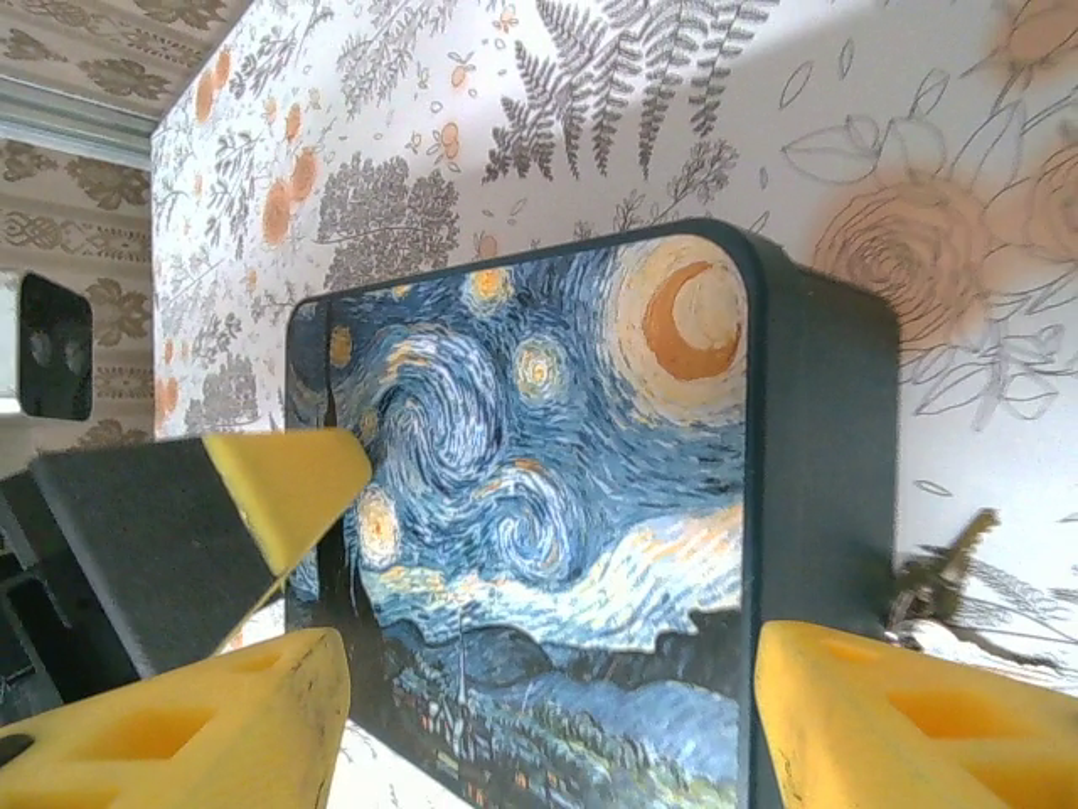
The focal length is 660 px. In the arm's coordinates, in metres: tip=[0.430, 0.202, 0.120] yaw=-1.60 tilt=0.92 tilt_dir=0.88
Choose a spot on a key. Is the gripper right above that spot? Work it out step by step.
Key: pixel (937, 580)
Spot straight below the gripper: (674, 615)
Offset right in the picture ≈ 0.021 m
Offset up in the picture ≈ -0.002 m
Picture right, in the arm's axes = (cos(yaw), sin(yaw)) = (cos(-1.60), sin(-1.60)) = (-0.029, -1.000)
Picture up, in the arm's axes = (-sin(yaw), cos(yaw)) = (1.000, -0.029)
Move = offset right · picture right + offset up · picture up = 0.021 · (-0.029, -1.000) + (-0.002) · (1.000, -0.029) = (-0.003, -0.021) m
New position = tip + move = (0.430, 0.202) + (-0.003, -0.021) = (0.427, 0.181) m
Length of the move = √((-0.003)² + (-0.021)²) = 0.021 m
Lined up (within 0.02 m)? 0.021 ≥ 0.02, so no
